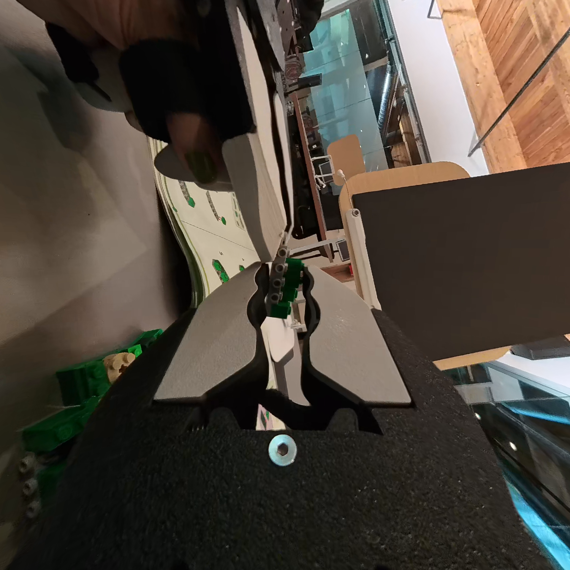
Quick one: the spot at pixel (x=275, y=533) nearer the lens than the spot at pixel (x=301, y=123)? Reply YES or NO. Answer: YES
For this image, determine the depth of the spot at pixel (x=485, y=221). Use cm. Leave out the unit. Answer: 40.2
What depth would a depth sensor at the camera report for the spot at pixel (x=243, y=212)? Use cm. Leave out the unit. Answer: 10.5
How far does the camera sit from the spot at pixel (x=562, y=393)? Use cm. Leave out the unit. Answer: 207.5
